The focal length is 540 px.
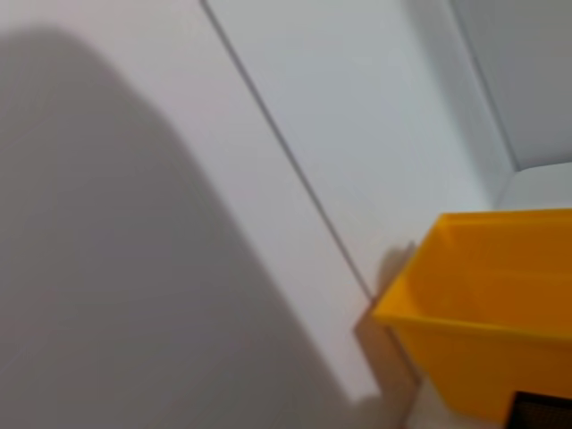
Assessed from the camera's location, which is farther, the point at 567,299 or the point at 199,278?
the point at 567,299

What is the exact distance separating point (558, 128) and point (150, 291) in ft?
2.087

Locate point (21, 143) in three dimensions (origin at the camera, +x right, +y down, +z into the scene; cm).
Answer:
(-12.8, -3.7, 27.2)

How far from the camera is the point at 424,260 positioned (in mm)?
476

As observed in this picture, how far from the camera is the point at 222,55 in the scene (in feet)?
1.234

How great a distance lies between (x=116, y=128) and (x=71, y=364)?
13.0 cm

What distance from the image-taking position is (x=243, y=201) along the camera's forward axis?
0.378 m

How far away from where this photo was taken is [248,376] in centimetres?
36.2

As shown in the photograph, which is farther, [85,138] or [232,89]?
[232,89]

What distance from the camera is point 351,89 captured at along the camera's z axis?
0.504 meters

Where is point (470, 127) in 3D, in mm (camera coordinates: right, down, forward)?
(245, -116, 705)

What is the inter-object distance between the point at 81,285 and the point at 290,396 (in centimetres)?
17.7

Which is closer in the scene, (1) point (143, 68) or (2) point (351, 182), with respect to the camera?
(1) point (143, 68)

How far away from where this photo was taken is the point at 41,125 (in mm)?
280

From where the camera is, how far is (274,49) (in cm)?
42.3

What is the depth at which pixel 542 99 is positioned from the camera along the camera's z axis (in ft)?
2.384

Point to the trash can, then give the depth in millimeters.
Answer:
[483, 313], 522 millimeters

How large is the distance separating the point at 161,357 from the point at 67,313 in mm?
63
